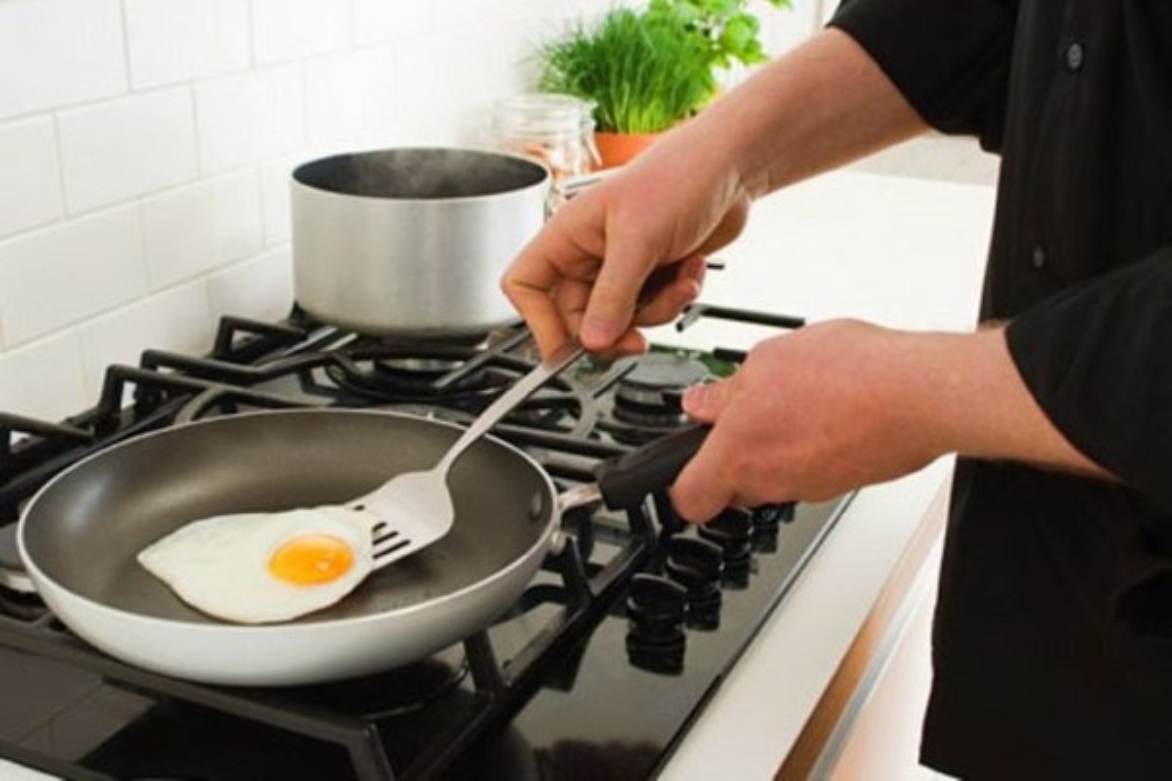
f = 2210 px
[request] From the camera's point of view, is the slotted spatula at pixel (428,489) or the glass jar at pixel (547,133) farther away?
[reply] the glass jar
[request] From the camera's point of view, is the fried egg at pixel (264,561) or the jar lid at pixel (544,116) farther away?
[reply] the jar lid
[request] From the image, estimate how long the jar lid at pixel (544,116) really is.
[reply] 8.2cm
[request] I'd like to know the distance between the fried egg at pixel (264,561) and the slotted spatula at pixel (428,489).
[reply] 11.2cm
